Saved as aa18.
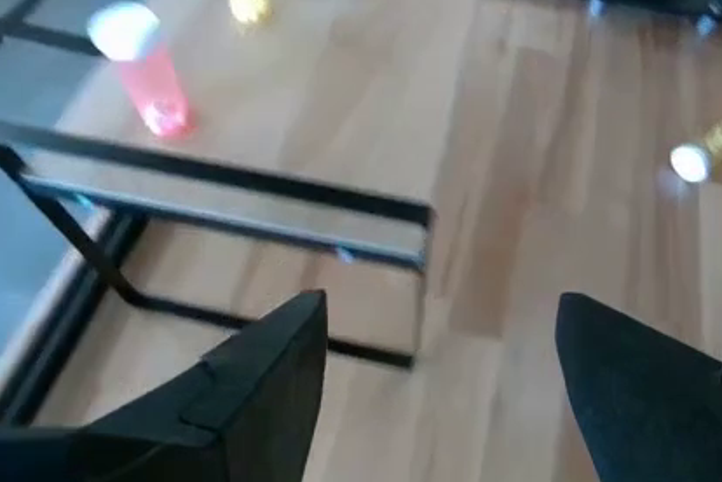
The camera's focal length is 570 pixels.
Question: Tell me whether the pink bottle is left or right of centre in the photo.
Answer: left

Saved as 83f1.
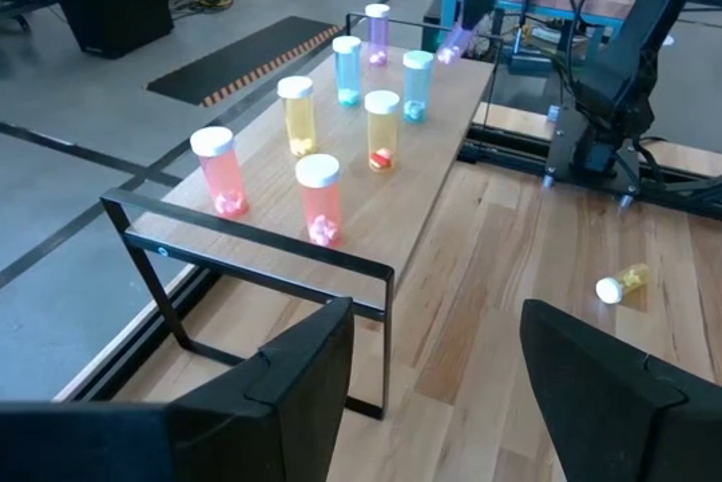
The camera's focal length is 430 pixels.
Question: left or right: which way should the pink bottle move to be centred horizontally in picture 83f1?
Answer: right

